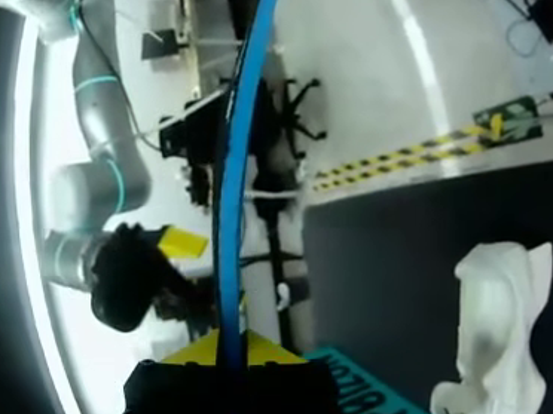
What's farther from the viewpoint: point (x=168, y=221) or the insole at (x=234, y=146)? point (x=168, y=221)
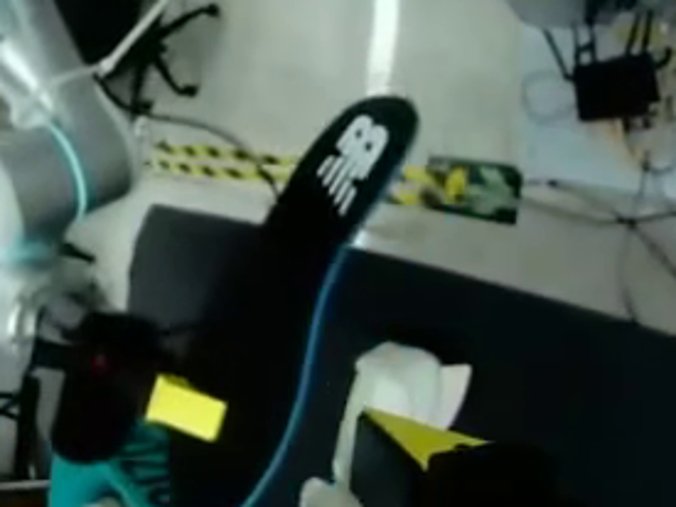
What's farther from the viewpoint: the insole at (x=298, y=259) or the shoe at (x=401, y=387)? shoe
